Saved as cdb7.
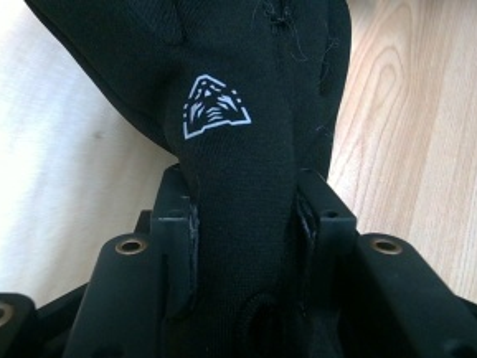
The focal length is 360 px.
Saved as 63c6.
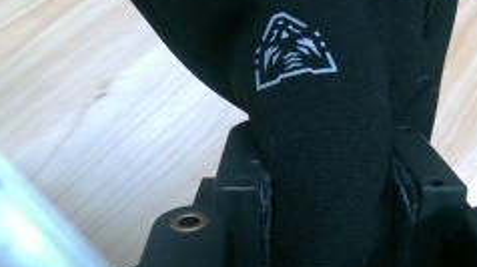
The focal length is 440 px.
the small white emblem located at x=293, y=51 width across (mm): 14
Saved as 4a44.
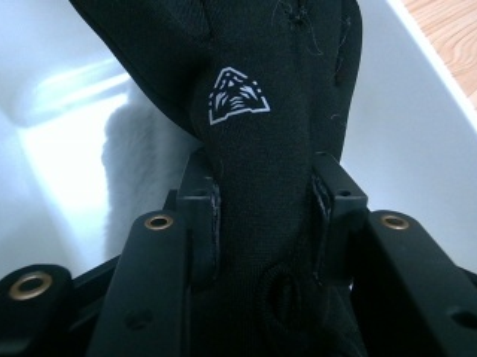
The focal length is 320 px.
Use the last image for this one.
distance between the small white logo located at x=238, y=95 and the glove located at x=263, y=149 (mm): 18
